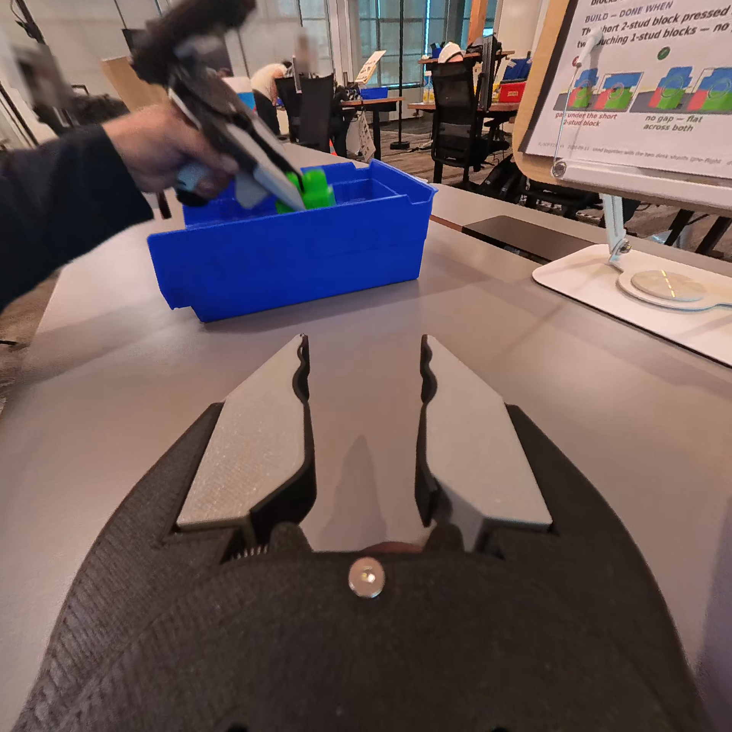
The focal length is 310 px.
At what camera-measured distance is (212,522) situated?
6.1 cm

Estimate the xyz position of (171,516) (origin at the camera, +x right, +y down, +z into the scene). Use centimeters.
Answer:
(-3.9, 3.0, 6.2)

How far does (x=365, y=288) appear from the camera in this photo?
1.240 ft

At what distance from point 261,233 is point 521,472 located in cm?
29.9

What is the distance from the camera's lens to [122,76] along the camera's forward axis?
129.1cm

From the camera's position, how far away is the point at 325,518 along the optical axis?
18.3 centimetres

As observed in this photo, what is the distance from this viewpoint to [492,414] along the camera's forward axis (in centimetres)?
8.9

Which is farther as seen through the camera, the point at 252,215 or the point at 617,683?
the point at 252,215

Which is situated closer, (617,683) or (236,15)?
(617,683)

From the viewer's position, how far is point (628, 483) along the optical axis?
0.187 meters

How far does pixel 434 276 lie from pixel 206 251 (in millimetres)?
262

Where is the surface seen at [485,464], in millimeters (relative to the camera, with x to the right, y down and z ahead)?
(28, 24, 73)

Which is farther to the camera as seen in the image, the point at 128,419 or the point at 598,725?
the point at 128,419

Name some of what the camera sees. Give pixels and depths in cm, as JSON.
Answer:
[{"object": "grey table", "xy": [515, 356], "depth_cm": 27.6}, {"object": "instruction board", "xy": [641, 87], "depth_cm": 22.8}]

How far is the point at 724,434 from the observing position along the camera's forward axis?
0.679ft

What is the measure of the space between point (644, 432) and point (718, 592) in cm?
9.3

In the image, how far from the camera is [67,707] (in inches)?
1.58

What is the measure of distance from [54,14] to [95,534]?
25.525 ft
